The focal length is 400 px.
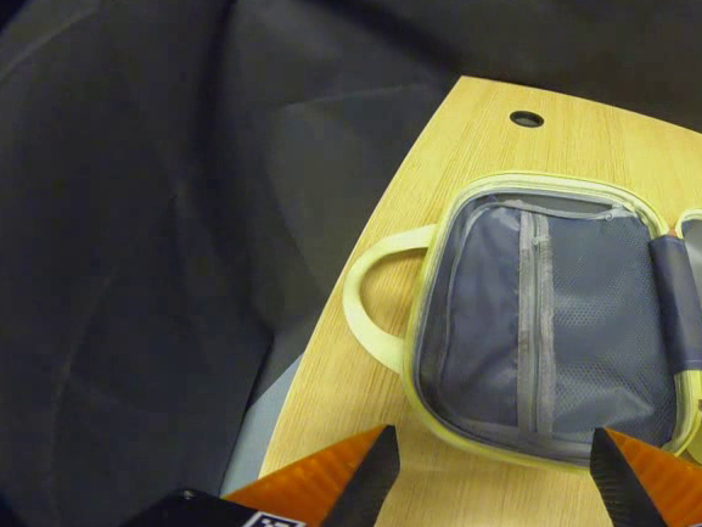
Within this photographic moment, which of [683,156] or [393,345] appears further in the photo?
[683,156]

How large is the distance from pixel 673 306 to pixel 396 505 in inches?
10.86

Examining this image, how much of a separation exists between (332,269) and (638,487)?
93.3 cm

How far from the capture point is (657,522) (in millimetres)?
54

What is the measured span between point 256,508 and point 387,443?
0.071 meters

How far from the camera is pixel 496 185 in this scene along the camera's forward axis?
13.01 inches

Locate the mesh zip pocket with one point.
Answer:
[548,328]

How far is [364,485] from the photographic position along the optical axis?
0.355 ft

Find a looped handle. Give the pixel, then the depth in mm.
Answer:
(371, 297), 347 mm

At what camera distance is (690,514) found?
5.0 centimetres

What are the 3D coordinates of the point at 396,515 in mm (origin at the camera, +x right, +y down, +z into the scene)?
(13, 200, 223)

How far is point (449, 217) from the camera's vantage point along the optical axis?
0.316 meters

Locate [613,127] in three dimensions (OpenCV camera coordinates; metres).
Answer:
(0.405, -0.267, 0.493)

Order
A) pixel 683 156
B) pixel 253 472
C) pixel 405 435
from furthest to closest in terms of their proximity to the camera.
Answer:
1. pixel 253 472
2. pixel 683 156
3. pixel 405 435

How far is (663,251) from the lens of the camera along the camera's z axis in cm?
25.5

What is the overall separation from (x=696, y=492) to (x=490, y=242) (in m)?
0.279

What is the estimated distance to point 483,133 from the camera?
501 mm

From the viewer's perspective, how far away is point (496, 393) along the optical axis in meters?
0.235

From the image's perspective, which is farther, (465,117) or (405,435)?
(465,117)
